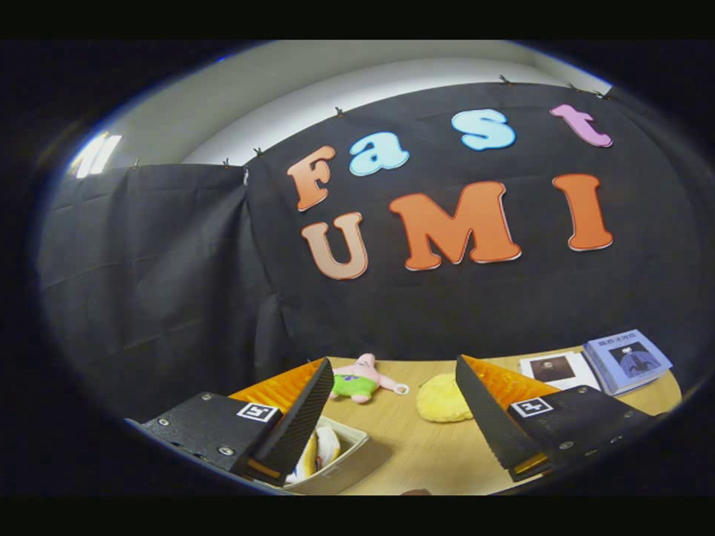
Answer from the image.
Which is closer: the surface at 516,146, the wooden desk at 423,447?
the wooden desk at 423,447
